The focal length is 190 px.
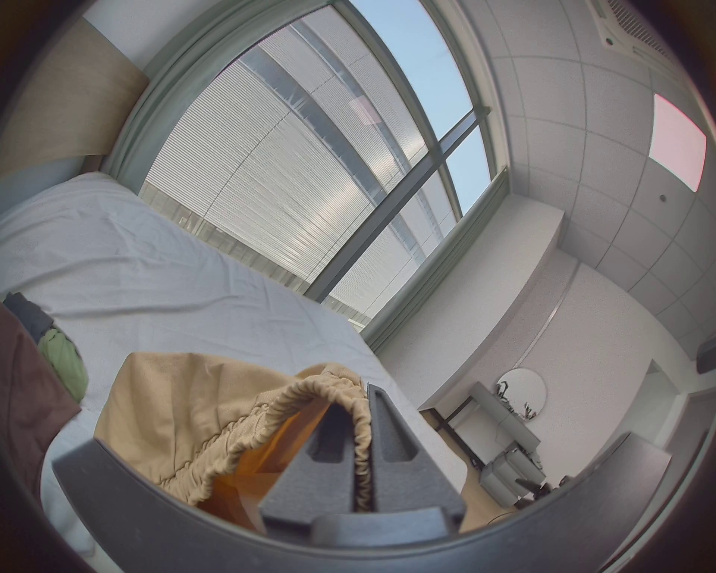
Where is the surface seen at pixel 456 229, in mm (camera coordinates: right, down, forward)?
(1060, -608, 1863)

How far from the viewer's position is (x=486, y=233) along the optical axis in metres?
2.021

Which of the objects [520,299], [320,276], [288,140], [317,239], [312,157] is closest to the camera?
[288,140]

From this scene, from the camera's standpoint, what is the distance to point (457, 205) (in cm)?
182.7

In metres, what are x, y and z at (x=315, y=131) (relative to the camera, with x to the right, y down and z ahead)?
(-0.252, -0.951, 0.965)

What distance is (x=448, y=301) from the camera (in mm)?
1979

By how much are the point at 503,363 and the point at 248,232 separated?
2935mm

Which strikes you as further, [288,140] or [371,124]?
[371,124]

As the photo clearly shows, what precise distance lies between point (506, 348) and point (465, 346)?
0.887 m

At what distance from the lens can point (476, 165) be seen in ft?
5.750

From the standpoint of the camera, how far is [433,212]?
5.698 feet

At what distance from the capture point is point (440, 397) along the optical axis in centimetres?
199.3

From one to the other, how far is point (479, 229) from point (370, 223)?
4.865 feet

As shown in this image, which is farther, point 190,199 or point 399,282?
point 399,282

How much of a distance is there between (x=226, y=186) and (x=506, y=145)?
2606 mm

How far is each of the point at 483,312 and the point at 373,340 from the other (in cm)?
117.6

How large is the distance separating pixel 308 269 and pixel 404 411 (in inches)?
45.93

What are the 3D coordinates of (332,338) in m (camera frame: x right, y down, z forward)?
(-0.145, 0.301, 1.114)

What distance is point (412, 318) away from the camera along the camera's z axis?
6.964 feet

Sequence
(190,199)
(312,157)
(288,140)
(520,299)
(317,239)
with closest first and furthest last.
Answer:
1. (190,199)
2. (288,140)
3. (312,157)
4. (317,239)
5. (520,299)

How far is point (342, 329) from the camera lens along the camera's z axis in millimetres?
1357

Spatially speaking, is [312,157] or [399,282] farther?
[399,282]

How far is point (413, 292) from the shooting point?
75.54 inches
